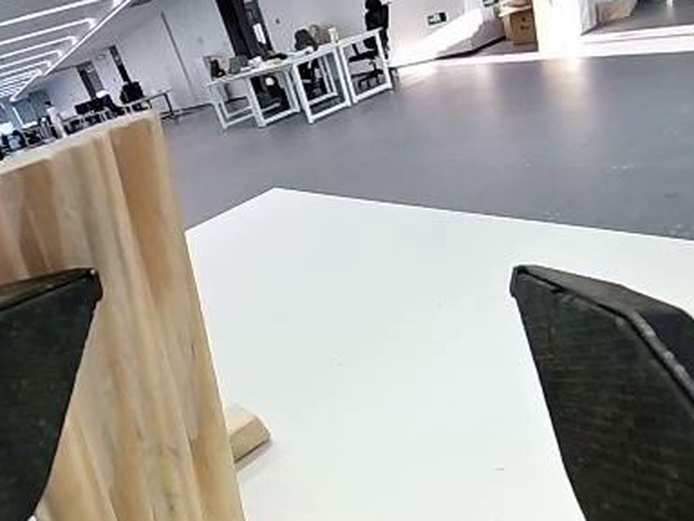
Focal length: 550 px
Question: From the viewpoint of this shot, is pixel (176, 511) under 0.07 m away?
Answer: no

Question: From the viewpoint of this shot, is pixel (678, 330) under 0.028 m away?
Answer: no

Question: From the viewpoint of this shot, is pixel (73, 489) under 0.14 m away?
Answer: yes

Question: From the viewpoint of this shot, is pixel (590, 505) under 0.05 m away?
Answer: no

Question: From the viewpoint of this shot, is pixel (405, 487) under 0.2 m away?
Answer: no

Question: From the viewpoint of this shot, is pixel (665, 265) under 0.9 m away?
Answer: yes

